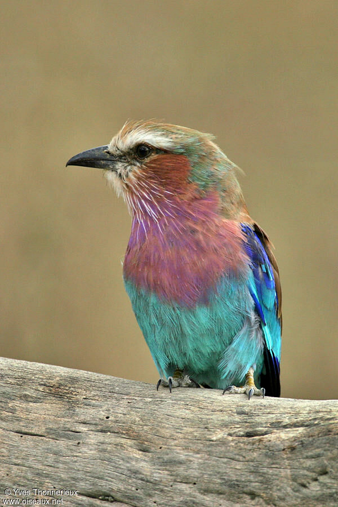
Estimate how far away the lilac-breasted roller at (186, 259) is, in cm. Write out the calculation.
Endpoints: (136, 122), (249, 399)
Real span ≈ 18.1 cm
Span in the image = sqrt((249 - 136)^2 + (399 - 122)^2) = 299 px
Focal length ≈ 7430 px
Distance = focal length * real span / span in the image = 7430 * 18.1 / 299 = 449.8 cm
